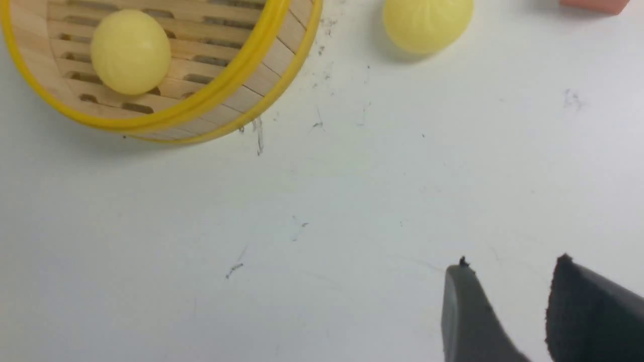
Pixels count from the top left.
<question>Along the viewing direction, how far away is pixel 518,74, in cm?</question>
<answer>28.0 centimetres</answer>
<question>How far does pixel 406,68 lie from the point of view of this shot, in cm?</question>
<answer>30.0 centimetres</answer>
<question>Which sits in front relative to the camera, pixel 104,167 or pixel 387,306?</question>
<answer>pixel 387,306</answer>
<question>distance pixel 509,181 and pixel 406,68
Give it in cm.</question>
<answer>9.8 centimetres</answer>
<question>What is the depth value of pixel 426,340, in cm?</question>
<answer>28.9 centimetres</answer>
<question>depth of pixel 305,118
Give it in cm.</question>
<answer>31.9 centimetres</answer>
